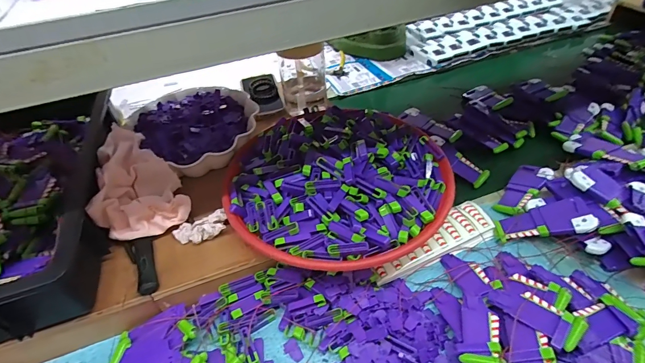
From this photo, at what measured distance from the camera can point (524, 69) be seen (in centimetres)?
95.5

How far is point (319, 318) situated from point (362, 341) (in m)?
0.057

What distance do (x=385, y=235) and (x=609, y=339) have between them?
0.249m

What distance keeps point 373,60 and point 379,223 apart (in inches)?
26.43

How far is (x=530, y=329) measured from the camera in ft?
1.246

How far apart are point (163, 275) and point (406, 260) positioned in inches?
12.45

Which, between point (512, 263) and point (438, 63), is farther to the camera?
point (438, 63)

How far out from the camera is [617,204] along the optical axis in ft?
1.585

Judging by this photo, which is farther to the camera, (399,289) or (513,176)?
(513,176)

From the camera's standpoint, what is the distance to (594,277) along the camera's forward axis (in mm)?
462

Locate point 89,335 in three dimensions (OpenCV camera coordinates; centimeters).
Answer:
(-27.1, 17.9, 41.5)

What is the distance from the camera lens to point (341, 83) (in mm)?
882

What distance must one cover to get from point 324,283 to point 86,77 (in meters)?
0.326

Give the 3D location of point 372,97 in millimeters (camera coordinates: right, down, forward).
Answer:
(161, -270, 1144)

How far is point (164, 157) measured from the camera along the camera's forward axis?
510 mm

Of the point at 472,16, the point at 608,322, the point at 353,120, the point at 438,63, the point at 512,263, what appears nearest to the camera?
the point at 608,322

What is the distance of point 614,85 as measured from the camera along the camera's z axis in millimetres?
766

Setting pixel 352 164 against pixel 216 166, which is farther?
pixel 216 166

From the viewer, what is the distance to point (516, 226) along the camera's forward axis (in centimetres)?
50.9

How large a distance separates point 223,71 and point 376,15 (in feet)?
2.141

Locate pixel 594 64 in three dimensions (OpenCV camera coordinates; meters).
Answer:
(0.601, -0.259, 0.789)

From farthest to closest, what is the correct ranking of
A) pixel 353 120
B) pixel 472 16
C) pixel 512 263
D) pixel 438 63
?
pixel 472 16, pixel 438 63, pixel 353 120, pixel 512 263

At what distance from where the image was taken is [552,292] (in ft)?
1.332
